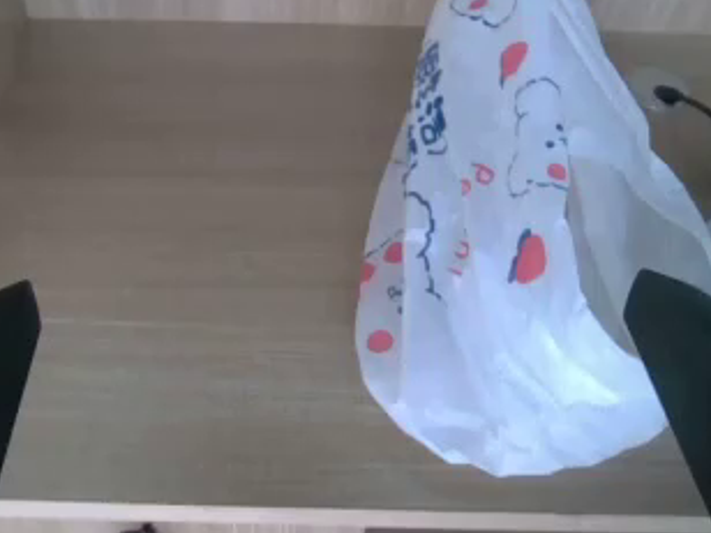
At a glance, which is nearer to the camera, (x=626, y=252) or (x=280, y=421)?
(x=280, y=421)

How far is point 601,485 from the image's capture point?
18.81 inches

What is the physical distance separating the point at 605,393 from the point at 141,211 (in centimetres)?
35.1

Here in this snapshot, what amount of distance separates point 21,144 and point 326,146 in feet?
0.812

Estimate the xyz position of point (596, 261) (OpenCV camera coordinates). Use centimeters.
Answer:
(16.8, -0.1, 57.5)

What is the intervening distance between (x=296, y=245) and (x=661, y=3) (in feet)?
1.399

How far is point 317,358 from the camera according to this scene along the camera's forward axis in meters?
0.510

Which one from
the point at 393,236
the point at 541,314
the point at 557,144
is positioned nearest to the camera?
the point at 541,314

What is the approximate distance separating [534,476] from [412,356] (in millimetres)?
107

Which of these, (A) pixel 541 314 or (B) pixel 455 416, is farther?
(B) pixel 455 416

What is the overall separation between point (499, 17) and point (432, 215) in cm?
13.6

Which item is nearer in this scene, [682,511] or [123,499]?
[123,499]

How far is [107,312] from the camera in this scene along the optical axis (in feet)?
1.680

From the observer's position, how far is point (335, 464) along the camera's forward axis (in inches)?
18.22

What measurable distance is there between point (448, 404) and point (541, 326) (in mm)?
78

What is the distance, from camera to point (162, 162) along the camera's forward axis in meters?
0.608

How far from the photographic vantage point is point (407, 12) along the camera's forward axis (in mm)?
736

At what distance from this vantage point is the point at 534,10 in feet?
1.632

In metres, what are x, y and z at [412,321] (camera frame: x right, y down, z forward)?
(0.032, 0.035, 0.471)

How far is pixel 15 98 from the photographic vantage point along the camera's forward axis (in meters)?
0.637

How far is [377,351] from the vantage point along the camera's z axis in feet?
1.565

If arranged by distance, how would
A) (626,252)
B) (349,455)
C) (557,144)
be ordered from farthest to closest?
(626,252) → (349,455) → (557,144)

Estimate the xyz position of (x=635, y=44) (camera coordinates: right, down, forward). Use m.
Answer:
(0.254, -0.202, 0.768)
